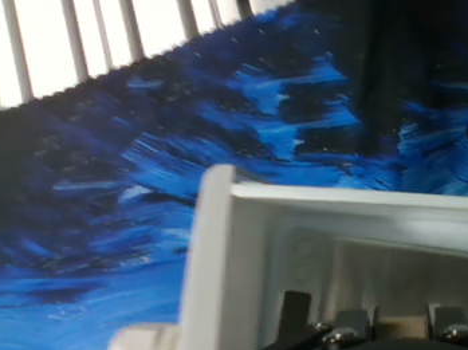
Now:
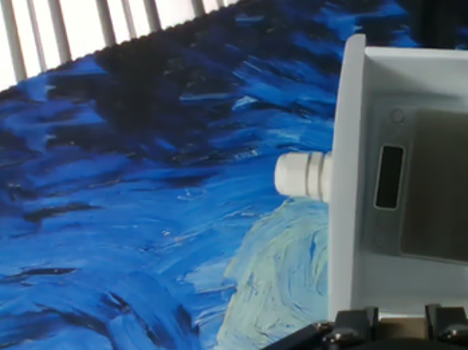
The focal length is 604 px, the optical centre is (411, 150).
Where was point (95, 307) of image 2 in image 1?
out of view
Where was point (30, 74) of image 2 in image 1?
out of view
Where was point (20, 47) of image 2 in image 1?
out of view
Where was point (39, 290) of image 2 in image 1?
out of view
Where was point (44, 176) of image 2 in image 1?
out of view
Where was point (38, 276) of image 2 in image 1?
out of view
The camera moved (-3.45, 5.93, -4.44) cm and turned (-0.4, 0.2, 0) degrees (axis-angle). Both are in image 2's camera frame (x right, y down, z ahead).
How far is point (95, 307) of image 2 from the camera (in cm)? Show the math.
In image 1: out of view, so can't triangulate
Estimated depth ≈ 48.5 cm
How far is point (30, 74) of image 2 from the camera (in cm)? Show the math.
In image 1: out of view, so can't triangulate
Estimated depth ≈ 51.5 cm
